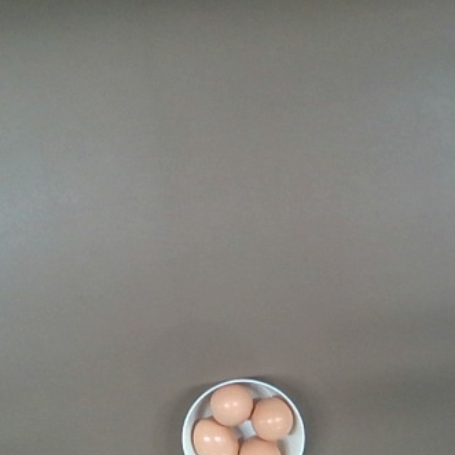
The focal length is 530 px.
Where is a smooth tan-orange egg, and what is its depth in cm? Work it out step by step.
Position in the image: (231, 402)
Opposite edges: (211, 404), (252, 404)
Apparent span = 252 - 211 = 41 px
True span ≈ 4.0 cm
Distance = focal length · true span / apparent span = 530 · 4.0 / 41 = 51.7 cm
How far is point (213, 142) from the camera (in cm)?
53.3
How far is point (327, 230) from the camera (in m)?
0.54
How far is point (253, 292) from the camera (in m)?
0.55
